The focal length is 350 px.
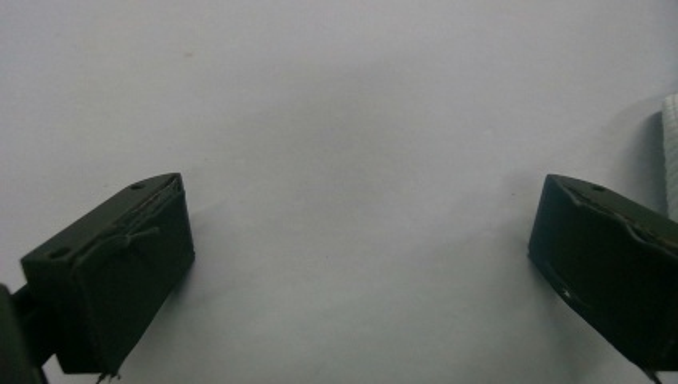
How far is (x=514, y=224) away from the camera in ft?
0.328

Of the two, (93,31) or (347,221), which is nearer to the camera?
(347,221)

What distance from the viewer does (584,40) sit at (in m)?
0.126

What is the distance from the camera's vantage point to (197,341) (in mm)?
88

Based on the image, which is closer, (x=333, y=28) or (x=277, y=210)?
(x=277, y=210)

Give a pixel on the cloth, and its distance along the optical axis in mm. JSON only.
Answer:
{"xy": [670, 151], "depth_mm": 109}

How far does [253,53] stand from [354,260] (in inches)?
3.20

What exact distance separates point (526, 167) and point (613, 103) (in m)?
0.042

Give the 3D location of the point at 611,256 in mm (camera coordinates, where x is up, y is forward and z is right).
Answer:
(-12, 65, 52)

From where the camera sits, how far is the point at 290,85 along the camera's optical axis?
118 millimetres

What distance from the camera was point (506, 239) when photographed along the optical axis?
0.323 feet

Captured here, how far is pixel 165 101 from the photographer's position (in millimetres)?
116

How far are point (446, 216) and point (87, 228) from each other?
0.282 ft

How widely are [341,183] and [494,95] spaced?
0.061 m

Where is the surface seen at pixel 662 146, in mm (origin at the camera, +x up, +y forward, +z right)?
(15, 109, 103)

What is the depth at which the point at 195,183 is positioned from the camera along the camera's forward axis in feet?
0.344

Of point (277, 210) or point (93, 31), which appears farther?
point (93, 31)

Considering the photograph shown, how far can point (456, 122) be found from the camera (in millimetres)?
112
